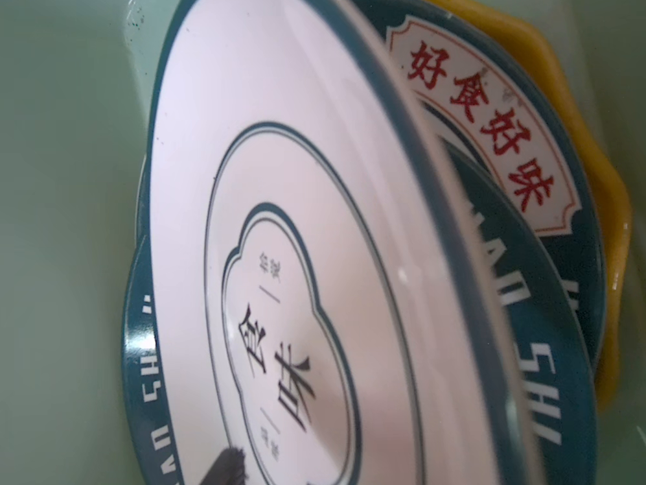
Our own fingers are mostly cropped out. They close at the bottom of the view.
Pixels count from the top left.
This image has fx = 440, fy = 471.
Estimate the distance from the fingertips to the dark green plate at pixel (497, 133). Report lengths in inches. Close to 3.6 in.
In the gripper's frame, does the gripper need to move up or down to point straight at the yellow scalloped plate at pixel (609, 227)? To aim directly at the yellow scalloped plate at pixel (609, 227), the end effector must shift, in its own frame, up.
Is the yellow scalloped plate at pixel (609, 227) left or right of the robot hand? Right, I think.
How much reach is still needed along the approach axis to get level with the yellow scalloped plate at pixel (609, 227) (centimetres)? 4.4 cm more.
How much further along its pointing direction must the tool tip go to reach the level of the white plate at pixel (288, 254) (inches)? The white plate at pixel (288, 254) is 1.0 in ahead.
